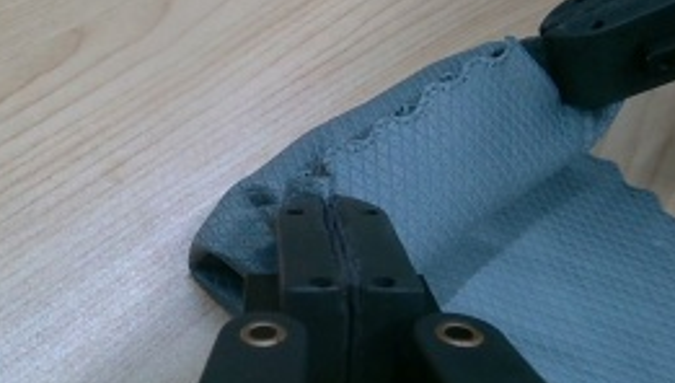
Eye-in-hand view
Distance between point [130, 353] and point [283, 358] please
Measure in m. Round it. 0.07 m.
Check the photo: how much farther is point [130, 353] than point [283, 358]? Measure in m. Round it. 0.05 m.
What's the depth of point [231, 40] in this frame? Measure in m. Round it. 0.18 m.
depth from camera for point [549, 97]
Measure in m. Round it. 0.14 m.
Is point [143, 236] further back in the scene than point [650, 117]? No.
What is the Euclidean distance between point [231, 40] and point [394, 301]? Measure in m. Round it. 0.13 m.
